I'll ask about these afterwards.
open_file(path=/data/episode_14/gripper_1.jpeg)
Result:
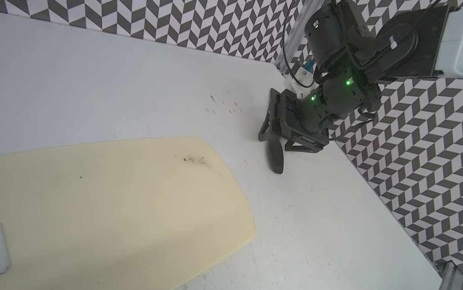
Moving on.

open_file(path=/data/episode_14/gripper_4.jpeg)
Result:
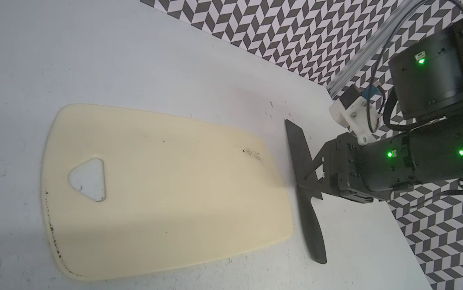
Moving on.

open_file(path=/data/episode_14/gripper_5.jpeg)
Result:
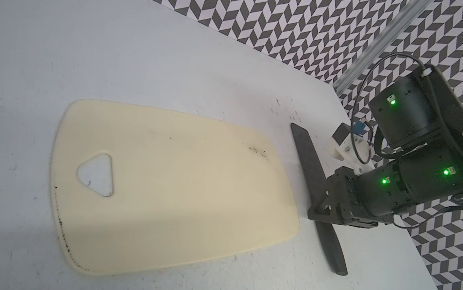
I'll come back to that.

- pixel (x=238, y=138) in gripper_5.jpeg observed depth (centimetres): 39
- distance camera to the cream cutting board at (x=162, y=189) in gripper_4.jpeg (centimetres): 27
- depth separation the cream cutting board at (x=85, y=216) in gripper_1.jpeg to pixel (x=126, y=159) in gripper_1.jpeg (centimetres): 6
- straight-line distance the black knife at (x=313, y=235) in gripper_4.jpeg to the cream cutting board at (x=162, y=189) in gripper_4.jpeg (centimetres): 26
